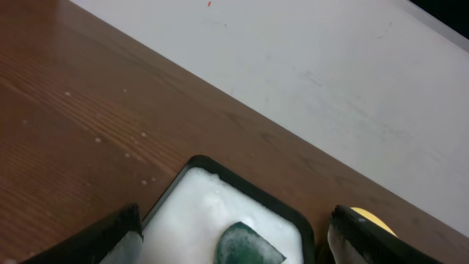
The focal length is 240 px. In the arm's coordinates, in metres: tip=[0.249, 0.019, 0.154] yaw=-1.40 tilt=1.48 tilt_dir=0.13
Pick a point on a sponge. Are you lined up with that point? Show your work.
Sponge: pixel (245, 248)
Going straight down, the gripper lands: below the picture
Error right in the picture: about 0.083 m
Error up in the picture: about 0.083 m
Picture right, in the arm's axes = (cos(yaw), sin(yaw)) = (cos(-1.40), sin(-1.40)) = (0.170, -0.985)
Picture up, in the arm's axes = (-sin(yaw), cos(yaw)) = (0.985, 0.170)
Move = error right * picture right + error up * picture up = 0.083 * (0.170, -0.985) + 0.083 * (0.985, 0.170) = (0.096, -0.068) m
Target = tip + move = (0.249, 0.019) + (0.096, -0.068) = (0.345, -0.049) m
Distance to move = sqrt(0.096^2 + (-0.068)^2) = 0.118 m
Lined up (within 0.02 m)? 0.118 >= 0.02, so no
